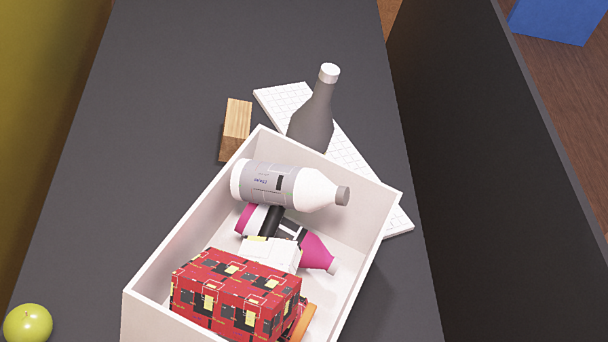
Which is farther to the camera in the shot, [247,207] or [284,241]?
[247,207]

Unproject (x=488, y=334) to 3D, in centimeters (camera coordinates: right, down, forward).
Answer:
(39.1, 34.8, 132.6)

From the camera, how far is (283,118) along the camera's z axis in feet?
4.251

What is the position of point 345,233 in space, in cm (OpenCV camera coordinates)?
(7.2, 10.9, 109.9)

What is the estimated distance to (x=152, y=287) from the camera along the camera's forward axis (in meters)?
0.854

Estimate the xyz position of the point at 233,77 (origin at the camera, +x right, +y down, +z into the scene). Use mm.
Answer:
(-155, -207, 1376)

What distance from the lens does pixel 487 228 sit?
139.7 cm

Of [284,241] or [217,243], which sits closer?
[284,241]

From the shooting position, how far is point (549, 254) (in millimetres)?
1151

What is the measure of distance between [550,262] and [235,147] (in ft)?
2.029

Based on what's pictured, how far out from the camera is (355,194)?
1033 millimetres

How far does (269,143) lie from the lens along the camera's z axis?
104.1 centimetres

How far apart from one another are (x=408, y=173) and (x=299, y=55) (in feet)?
1.356

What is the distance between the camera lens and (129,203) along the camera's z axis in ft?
3.509

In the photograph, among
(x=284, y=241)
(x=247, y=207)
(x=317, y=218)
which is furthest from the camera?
(x=317, y=218)

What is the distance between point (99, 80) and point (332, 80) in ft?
1.820

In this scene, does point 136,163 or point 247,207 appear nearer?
point 247,207

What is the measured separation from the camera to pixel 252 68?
55.60 inches

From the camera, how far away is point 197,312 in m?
0.811

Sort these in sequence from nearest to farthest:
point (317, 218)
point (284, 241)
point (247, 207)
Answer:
point (284, 241), point (247, 207), point (317, 218)

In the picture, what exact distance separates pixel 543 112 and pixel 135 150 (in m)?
0.806

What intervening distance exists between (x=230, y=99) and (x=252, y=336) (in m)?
0.559

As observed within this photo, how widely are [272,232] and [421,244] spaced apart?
13.86 inches
